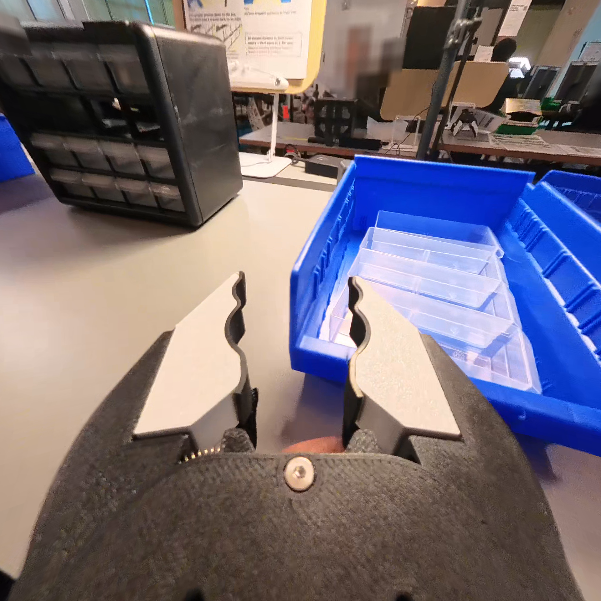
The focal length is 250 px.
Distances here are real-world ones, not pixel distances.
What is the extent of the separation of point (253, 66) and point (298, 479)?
73.0 cm

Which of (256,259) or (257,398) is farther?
(256,259)

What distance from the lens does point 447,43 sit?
46.7 cm

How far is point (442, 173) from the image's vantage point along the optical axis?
0.323 m

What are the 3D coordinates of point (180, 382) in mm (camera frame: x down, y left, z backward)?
(24, 35, -72)

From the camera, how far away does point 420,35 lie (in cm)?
120.1

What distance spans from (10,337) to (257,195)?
400 millimetres

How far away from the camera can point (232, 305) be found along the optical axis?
0.105 meters

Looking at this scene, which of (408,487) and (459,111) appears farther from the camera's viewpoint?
(459,111)

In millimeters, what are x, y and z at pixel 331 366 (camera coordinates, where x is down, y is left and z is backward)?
(44, -20, -168)

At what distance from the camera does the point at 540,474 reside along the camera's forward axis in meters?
0.163

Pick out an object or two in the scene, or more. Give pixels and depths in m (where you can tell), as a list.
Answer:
- table [130,292]: 0.280 m
- clear drawers [432,292]
- blue bin [325,292]

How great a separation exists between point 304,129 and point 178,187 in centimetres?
205.0

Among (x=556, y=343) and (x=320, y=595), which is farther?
(x=556, y=343)

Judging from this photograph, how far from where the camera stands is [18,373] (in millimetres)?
205

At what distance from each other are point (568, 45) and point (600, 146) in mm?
4662

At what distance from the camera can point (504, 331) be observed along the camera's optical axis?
0.674ft

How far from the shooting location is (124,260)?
0.324 metres
